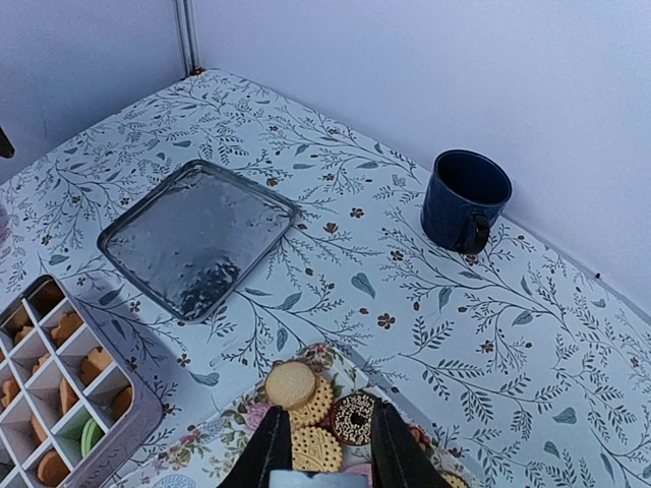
1. What translation, in centimetres, carries the fingertip point onto the dark blue mug? Express it along the camera axes: x forward, y right, z down.
(29.0, 16.7, -11.5)
2. the fingertips are the origin. camera axes are x forward, y right, z down. where is the cookie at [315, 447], in centimetres?
(14.1, -1.0, 10.6)
